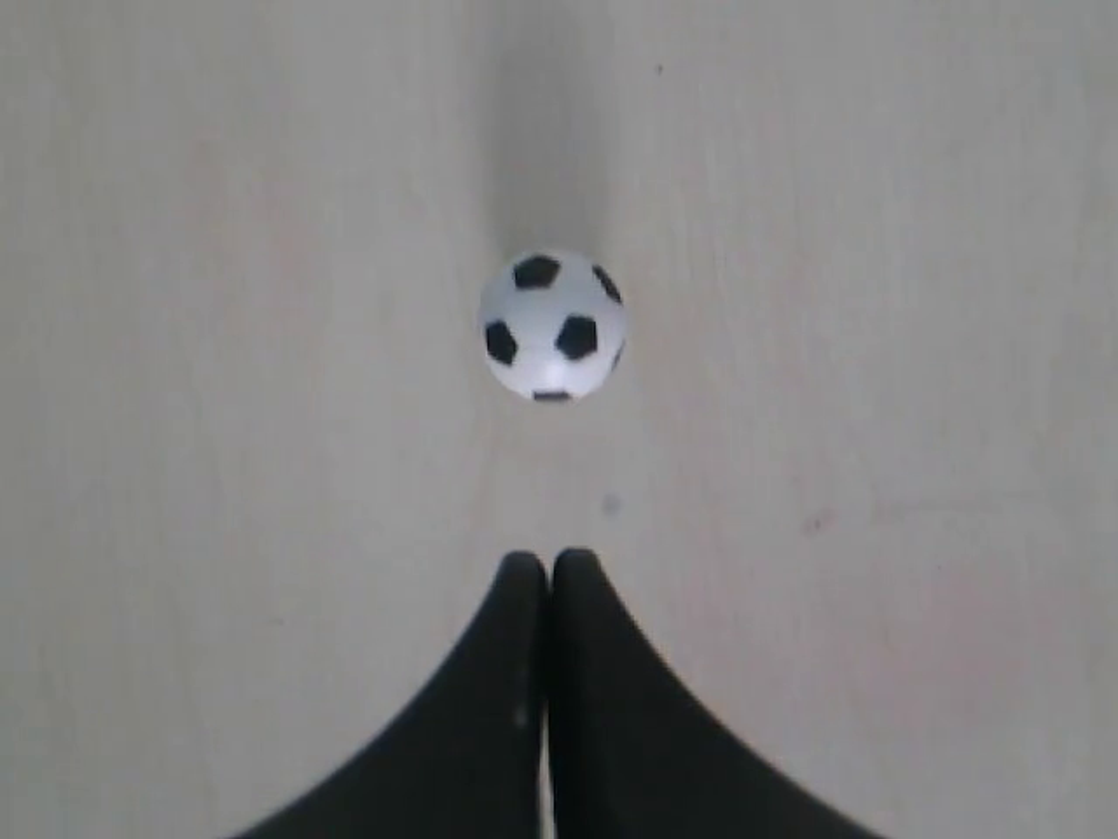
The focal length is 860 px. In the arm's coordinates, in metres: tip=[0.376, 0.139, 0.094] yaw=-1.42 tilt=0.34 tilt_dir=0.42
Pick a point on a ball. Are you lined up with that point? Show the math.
Ball: pixel (552, 310)
Where the gripper would land: (582, 496)
Gap right in the picture ≈ -0.006 m
Gap up in the picture ≈ 0.045 m
Picture right, in the arm's axes = (cos(yaw), sin(yaw)) = (cos(-1.42), sin(-1.42)) = (0.150, -0.989)
Picture up, in the arm's axes = (-sin(yaw), cos(yaw)) = (0.989, 0.150)
Move = gap right · picture right + gap up · picture up = -0.006 · (0.150, -0.989) + 0.045 · (0.989, 0.150) = (0.044, 0.013) m
Goal = tip + move = (0.376, 0.139) + (0.044, 0.013) = (0.420, 0.152) m
Distance to move = √(0.044² + 0.013²) = 0.046 m
Lined up (within 0.02 m)? 0.046 ≥ 0.02, so no
